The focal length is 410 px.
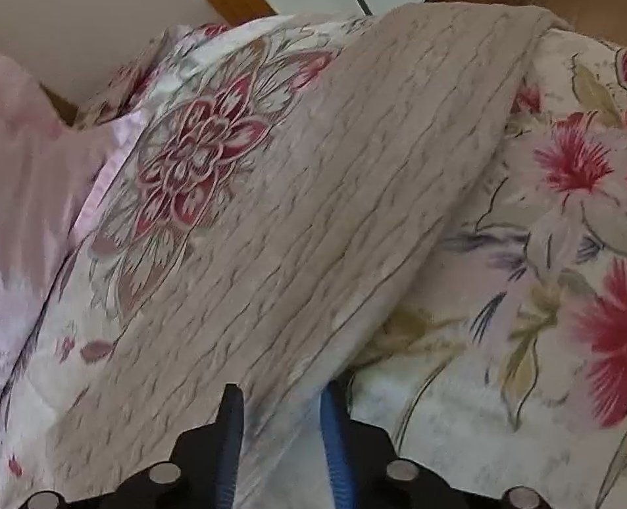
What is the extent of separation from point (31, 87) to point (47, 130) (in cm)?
4.1

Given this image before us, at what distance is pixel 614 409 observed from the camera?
77mm

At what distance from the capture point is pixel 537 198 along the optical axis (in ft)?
0.364

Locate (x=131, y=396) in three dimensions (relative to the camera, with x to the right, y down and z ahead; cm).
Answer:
(-8.3, 6.4, 16.4)

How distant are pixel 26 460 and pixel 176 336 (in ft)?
0.591

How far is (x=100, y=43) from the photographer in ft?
1.121

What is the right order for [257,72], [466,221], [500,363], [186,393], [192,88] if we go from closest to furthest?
[500,363]
[466,221]
[186,393]
[257,72]
[192,88]

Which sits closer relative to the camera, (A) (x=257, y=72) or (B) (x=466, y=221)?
(B) (x=466, y=221)

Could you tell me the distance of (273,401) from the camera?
122 millimetres

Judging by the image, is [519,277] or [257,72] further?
[257,72]

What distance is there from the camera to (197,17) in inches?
16.11

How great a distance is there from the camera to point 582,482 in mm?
73

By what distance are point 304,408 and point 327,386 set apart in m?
0.013

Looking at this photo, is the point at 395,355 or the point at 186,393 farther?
the point at 186,393

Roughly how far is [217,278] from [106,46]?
344 mm

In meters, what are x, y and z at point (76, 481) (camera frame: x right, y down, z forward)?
(-0.125, 0.119, 0.164)

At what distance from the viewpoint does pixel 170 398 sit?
0.150 m

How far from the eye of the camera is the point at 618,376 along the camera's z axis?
0.261 feet

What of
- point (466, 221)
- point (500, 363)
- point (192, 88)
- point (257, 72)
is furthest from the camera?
point (192, 88)

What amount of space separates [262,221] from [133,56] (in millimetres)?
338

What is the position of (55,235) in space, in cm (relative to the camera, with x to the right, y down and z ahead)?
(-18.7, -1.8, 25.3)

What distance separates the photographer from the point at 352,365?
12.1 cm

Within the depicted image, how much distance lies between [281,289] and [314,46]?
143 millimetres
